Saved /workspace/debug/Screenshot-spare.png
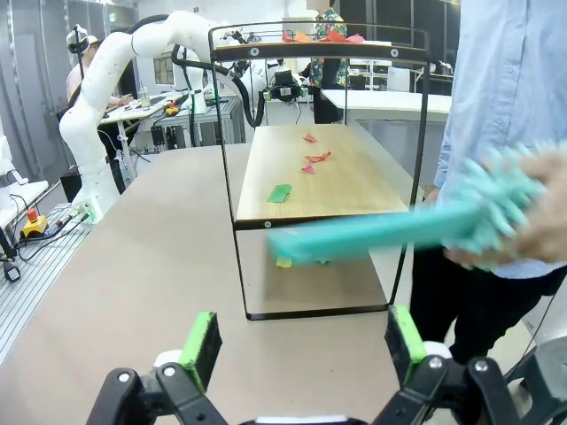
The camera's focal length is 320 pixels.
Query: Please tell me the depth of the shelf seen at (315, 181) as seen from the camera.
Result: 39.3 cm
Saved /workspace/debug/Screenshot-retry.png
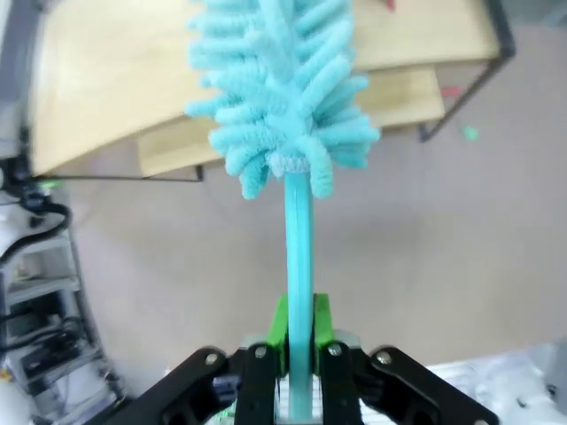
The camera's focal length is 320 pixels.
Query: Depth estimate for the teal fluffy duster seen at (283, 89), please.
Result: 11.9 cm
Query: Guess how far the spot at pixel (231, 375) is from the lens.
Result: 9.3 cm
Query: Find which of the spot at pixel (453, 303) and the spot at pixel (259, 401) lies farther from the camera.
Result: The spot at pixel (453, 303)
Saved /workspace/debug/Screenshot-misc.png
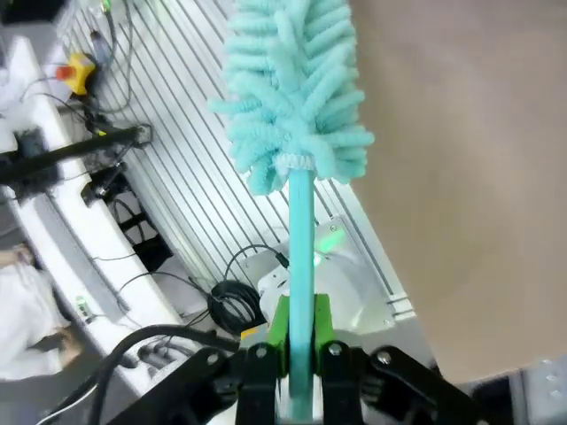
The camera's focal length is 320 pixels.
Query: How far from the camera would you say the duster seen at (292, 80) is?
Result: 11.4 cm
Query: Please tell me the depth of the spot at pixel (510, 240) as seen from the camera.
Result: 28.7 cm
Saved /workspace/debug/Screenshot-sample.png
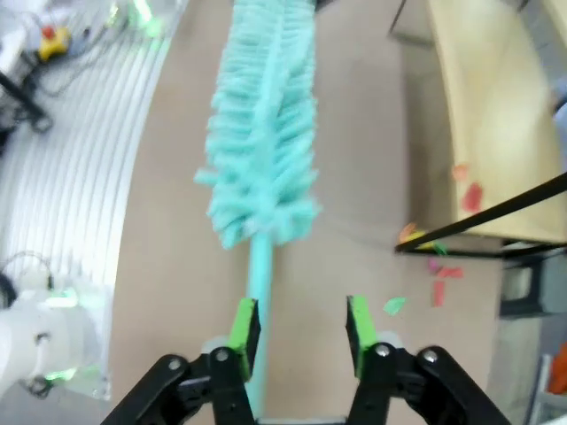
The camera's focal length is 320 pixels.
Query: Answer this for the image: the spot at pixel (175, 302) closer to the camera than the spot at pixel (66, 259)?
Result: Yes
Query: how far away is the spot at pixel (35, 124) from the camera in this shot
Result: 60.2 cm
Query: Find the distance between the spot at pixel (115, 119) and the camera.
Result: 63.1 cm
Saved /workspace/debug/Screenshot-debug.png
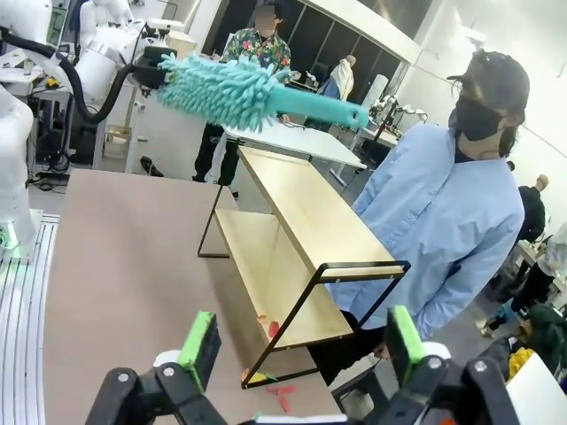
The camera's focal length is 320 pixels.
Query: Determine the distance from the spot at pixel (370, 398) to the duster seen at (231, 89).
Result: 165.1 cm
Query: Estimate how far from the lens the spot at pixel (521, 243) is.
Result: 267.7 cm
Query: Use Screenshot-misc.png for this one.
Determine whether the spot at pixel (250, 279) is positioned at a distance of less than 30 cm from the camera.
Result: No
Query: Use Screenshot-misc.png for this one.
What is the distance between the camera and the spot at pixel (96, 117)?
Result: 61.5 cm
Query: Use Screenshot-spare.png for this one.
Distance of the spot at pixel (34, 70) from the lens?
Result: 232.7 cm
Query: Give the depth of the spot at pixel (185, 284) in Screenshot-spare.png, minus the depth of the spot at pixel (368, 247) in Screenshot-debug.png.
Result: -8.0 cm
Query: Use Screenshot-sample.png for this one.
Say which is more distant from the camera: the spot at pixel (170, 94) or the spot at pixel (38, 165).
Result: The spot at pixel (38, 165)
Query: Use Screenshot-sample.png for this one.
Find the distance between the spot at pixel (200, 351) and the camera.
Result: 41.4 cm
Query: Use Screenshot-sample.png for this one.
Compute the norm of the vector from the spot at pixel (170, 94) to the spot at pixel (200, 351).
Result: 40.5 cm
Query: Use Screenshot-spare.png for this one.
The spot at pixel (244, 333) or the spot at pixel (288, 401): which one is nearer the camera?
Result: The spot at pixel (288, 401)
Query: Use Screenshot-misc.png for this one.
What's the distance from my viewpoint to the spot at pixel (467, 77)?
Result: 25.0 cm
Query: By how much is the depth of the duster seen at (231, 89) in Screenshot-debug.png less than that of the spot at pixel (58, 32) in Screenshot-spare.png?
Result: 211.4 cm
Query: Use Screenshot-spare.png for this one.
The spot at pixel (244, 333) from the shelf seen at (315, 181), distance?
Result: 21.6 cm
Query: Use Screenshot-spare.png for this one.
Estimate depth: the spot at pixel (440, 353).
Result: 9.7 cm
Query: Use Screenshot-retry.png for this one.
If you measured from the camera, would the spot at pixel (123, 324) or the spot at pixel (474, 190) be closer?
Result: The spot at pixel (474, 190)
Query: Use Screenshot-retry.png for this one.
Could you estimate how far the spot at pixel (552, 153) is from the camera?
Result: 36.5 cm
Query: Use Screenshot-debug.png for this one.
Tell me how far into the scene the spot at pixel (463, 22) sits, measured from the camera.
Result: 403.2 cm
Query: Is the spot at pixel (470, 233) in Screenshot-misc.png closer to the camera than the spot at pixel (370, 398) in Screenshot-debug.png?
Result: Yes
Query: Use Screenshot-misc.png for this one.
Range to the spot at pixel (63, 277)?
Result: 71.7 cm
